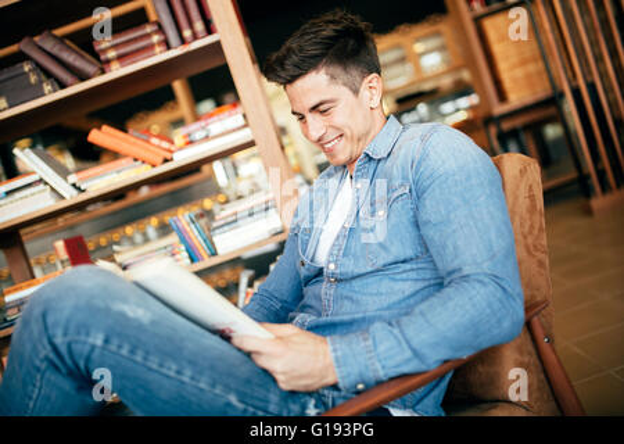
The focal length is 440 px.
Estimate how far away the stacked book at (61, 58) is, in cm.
184.9
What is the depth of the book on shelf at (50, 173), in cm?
188.4
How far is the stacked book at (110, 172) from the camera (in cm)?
190.0
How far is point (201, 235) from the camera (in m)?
1.938
